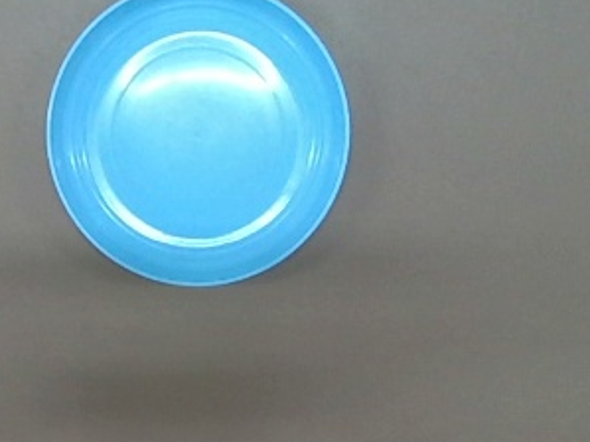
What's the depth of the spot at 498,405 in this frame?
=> 22.7 in
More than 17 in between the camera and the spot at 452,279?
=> yes
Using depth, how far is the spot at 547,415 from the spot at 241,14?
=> 14.1 in
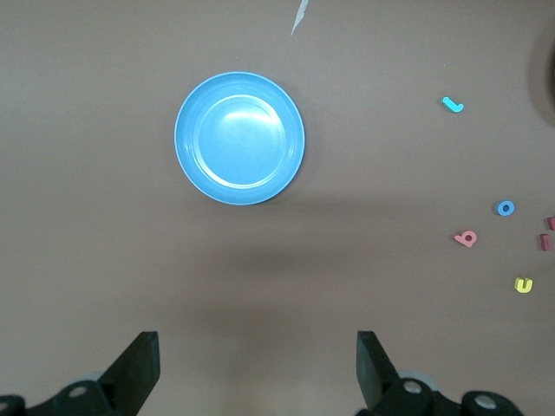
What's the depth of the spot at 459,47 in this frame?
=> 19.1 in
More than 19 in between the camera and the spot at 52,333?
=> yes
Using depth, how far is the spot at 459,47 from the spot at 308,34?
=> 8.7 in
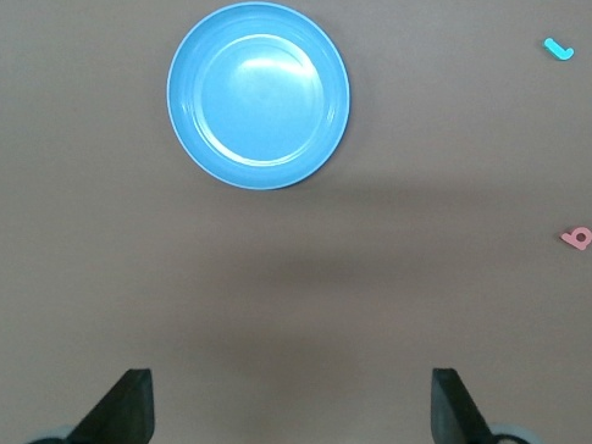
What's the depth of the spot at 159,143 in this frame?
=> 21.7 in
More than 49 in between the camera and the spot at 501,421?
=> no
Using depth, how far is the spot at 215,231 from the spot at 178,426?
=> 10.9 in
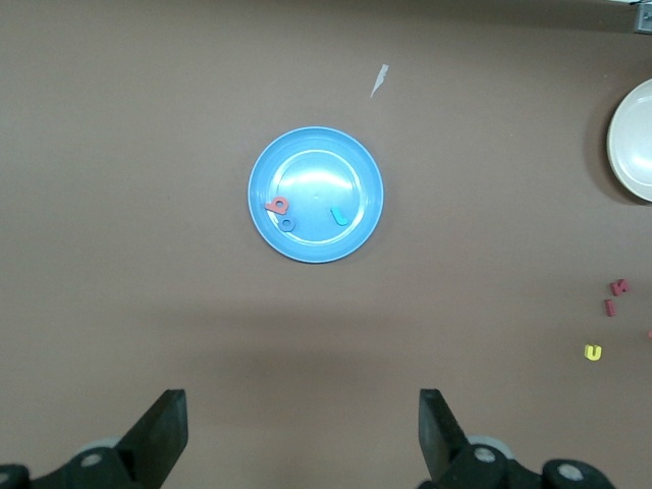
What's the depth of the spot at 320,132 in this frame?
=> 22.9 in
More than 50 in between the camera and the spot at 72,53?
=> no
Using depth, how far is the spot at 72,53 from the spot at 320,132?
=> 14.6 in
